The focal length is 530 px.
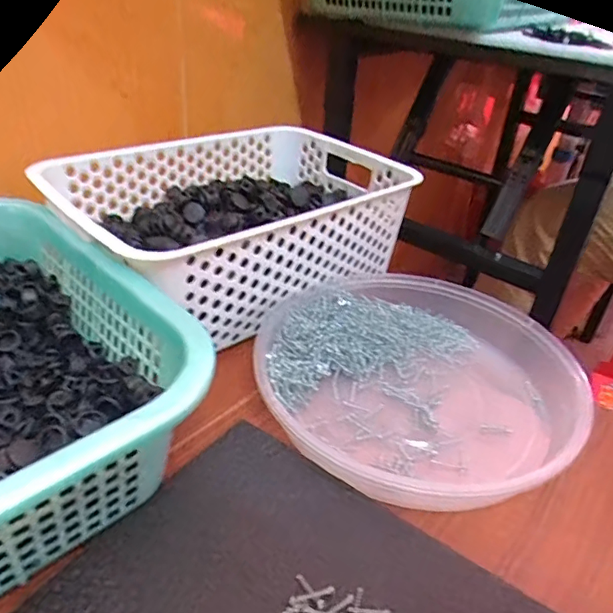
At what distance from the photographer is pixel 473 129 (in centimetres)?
182.7

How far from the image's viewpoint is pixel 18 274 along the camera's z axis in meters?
0.403

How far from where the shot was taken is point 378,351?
43.3 centimetres

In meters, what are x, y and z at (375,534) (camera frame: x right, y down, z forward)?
(0.039, 0.129, 0.301)

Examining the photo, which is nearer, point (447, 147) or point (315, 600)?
point (315, 600)

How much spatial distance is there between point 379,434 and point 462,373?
0.337 ft

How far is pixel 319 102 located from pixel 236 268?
1.397ft

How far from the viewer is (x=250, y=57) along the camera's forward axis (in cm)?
69.1

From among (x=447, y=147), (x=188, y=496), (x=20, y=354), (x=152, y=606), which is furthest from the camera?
(x=447, y=147)

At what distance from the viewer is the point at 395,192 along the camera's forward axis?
0.480m

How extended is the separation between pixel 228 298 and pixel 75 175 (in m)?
0.197

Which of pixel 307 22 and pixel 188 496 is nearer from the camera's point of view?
pixel 188 496

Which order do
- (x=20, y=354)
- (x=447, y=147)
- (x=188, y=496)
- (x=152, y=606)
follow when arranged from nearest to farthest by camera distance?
(x=152, y=606) → (x=188, y=496) → (x=20, y=354) → (x=447, y=147)

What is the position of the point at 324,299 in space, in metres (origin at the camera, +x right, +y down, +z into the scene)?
(0.016, -0.006, 0.461)

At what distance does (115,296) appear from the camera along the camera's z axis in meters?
0.343

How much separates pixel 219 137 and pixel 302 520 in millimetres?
403

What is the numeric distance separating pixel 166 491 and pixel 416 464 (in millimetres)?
158

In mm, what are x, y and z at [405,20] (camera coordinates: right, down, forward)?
(112, -325, 601)

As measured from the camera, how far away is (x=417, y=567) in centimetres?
28.4

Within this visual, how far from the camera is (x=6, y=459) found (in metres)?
0.268

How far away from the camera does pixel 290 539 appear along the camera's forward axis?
295 mm

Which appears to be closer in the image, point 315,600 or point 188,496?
point 315,600

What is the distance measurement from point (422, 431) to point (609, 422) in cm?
14.0
